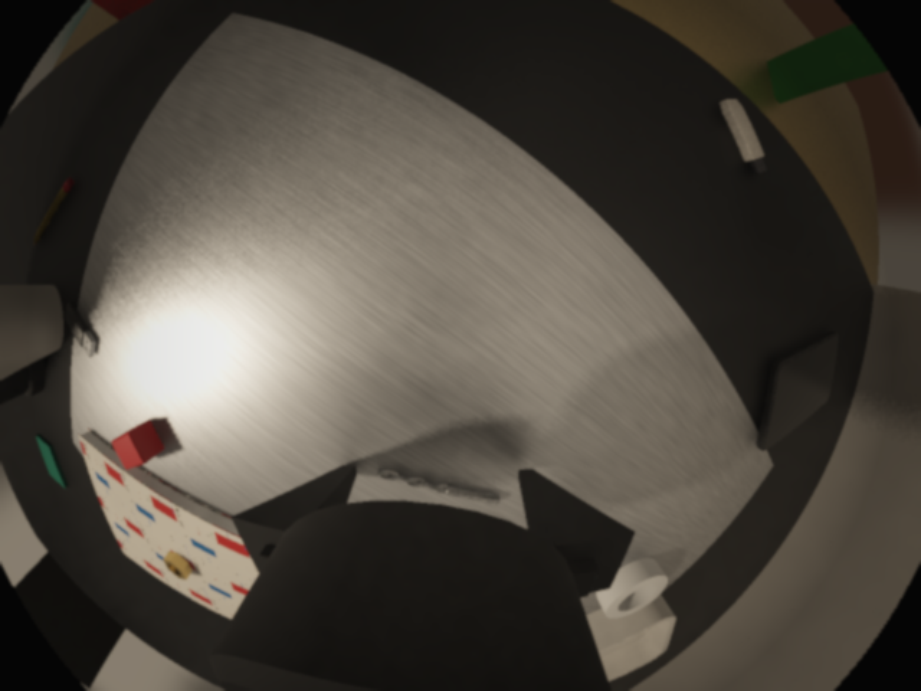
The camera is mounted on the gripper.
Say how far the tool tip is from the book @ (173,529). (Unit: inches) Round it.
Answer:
7
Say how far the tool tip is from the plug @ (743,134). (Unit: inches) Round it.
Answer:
10
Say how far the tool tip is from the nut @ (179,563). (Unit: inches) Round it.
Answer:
8
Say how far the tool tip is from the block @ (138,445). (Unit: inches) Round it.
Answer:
6
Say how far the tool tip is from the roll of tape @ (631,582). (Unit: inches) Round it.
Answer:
6
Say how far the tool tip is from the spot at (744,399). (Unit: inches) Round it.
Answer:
8
